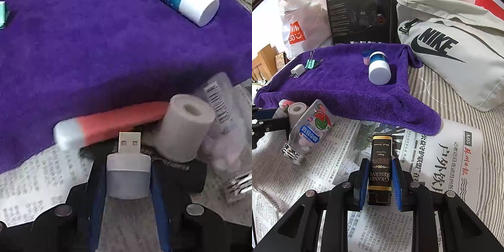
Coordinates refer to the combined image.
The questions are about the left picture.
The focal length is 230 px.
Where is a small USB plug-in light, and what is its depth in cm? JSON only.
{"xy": [128, 170], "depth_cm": 10.8}
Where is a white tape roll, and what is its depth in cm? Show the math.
Location: (182, 131)
Edges: (167, 159), (198, 98)
Size in pixels = √((198 - 167)² + (159 - 98)²) = 68 px
Real size ≈ 4.0 cm
Distance from the camera = focal length · real size / size in pixels = 230 · 4.0 / 68 = 13.5 cm
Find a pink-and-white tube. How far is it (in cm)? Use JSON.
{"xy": [109, 127], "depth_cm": 12.6}
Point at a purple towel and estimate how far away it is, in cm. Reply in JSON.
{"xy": [75, 43], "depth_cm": 18.3}
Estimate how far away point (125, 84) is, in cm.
12.5
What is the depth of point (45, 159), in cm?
13.4
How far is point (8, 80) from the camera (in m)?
0.15
